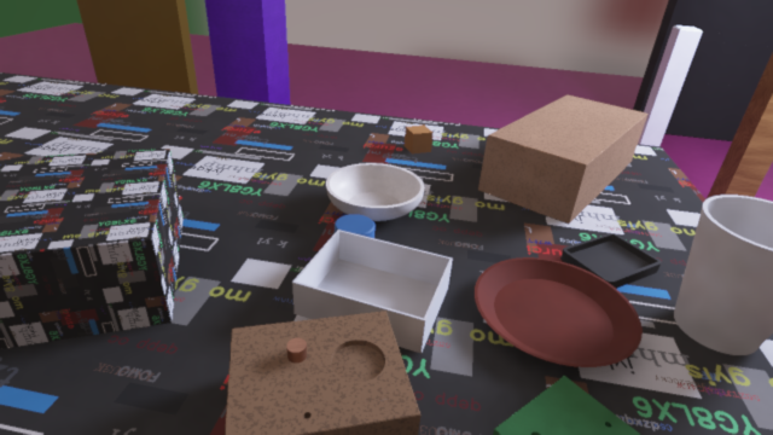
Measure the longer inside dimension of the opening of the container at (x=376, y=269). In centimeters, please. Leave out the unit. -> 10.6
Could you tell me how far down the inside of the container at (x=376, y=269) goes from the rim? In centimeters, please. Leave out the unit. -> 3.2
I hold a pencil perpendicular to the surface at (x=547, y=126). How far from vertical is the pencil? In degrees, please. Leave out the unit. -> 0
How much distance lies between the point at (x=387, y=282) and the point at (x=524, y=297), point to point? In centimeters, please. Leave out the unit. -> 12.3
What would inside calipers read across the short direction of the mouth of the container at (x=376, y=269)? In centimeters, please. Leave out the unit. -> 8.1
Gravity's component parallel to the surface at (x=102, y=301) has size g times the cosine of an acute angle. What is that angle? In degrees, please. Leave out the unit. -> 0
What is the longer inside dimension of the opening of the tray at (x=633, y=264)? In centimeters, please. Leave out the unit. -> 7.2
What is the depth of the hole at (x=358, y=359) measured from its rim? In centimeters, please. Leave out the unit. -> 0.4
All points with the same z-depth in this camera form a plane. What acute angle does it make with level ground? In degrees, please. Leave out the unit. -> 59
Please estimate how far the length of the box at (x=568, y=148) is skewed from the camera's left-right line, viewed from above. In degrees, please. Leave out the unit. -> 51
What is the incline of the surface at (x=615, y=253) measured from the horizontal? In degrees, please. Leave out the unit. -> 0
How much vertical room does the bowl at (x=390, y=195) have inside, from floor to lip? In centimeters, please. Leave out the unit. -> 2.7
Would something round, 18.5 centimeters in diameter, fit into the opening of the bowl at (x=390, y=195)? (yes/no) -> No
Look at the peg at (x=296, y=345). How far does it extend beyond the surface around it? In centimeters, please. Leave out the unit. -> 0.9
